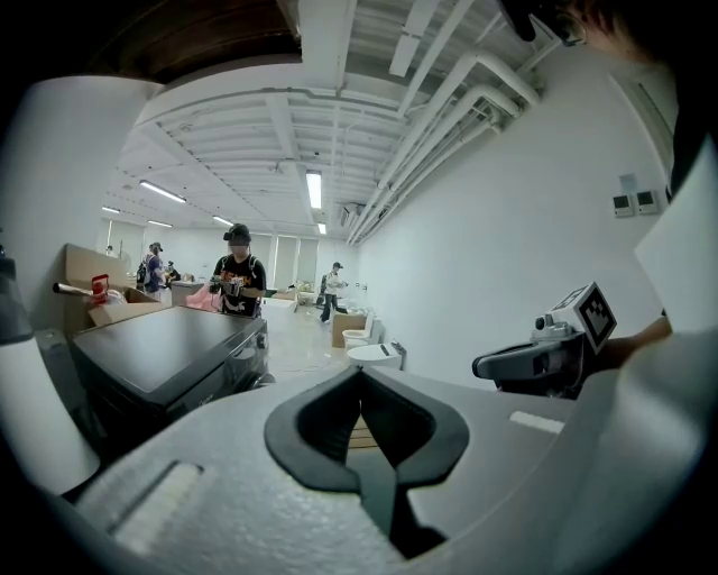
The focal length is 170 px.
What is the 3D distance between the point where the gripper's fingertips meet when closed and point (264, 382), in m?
0.67

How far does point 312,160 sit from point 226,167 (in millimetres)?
1570

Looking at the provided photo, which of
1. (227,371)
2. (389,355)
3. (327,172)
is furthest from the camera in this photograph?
(327,172)

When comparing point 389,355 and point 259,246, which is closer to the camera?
point 389,355

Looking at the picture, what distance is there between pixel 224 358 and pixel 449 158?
2244mm

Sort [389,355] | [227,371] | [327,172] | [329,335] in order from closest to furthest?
[227,371]
[389,355]
[327,172]
[329,335]

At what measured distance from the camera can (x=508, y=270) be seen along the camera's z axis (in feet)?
2.81

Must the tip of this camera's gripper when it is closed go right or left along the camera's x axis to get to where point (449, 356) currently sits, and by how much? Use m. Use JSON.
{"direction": "right", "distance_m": 0.802}

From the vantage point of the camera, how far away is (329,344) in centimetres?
322.1

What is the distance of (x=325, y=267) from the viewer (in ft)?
15.99

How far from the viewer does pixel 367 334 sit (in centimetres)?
283.8

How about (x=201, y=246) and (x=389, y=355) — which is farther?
(x=201, y=246)

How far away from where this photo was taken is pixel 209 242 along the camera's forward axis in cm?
427.2

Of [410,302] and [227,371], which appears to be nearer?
[227,371]

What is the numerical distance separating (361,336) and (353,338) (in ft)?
0.53

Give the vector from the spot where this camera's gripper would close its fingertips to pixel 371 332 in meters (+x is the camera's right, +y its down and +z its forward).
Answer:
(0.227, 0.754, 2.662)

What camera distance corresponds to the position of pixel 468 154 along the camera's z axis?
112.6cm

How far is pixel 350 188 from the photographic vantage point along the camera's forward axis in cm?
285.9

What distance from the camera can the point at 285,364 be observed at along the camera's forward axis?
2285mm

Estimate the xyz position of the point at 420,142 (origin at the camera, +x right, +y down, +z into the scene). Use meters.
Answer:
(0.545, -1.251, 1.177)

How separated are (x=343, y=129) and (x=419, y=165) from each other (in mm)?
928

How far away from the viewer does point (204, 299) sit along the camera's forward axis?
114.28 inches

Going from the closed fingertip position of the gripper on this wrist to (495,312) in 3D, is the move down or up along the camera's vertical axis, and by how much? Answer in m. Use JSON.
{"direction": "down", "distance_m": 0.133}

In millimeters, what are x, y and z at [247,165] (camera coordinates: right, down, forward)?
(-1765, -1908, 2096)

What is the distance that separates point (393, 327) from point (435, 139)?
2.41 meters

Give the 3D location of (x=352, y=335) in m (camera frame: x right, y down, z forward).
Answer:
(-0.086, 0.859, 2.815)

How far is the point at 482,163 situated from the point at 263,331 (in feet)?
6.06
